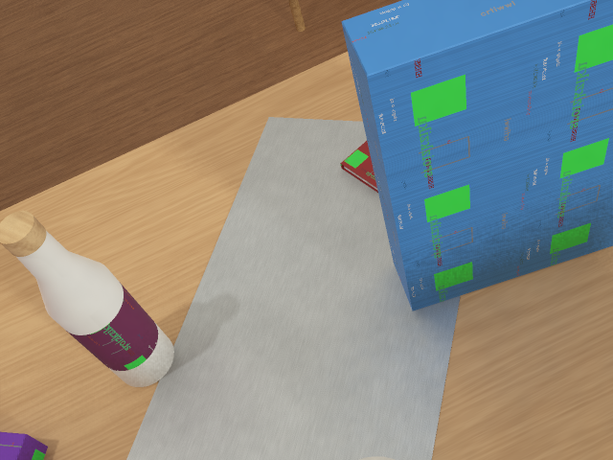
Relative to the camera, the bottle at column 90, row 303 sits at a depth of 53.1 cm.
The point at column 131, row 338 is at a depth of 58.4 cm.
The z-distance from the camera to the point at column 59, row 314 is 53.1 cm.
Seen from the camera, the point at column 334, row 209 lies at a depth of 71.7 cm.
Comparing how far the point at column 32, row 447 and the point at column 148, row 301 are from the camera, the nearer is the point at column 32, row 447.
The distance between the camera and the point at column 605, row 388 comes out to 54.6 cm.
